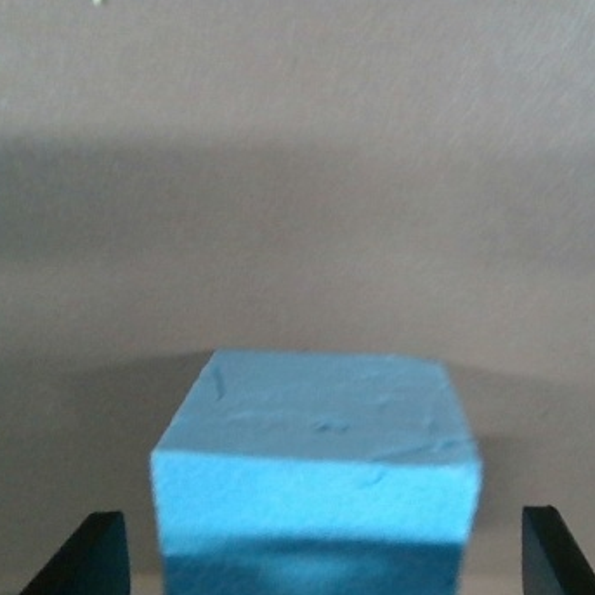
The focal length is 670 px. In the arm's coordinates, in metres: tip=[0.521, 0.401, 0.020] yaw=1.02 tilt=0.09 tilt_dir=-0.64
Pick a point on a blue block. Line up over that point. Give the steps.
Blue block: pixel (318, 476)
Going straight down, the gripper lands at: (326, 522)
Gap right in the image ≈ 0.002 m
Gap up in the image ≈ 0.031 m
Image right, in the arm's axes = (cos(yaw), sin(yaw)) = (cos(1.02), sin(1.02)) = (0.523, 0.852)
Image up, in the arm's axes = (-sin(yaw), cos(yaw)) = (-0.852, 0.523)
Move = gap right × image right + gap up × image up = 0.002 × (0.523, 0.852) + 0.031 × (-0.852, 0.523) = (-0.025, 0.018) m
Target = tip + move = (0.521, 0.401) + (-0.025, 0.018) = (0.496, 0.419) m
Length of the move = √((-0.025)² + 0.018²) = 0.031 m
Lined up to begin with (within 0.02 m)? 0.031 ≥ 0.02, so no
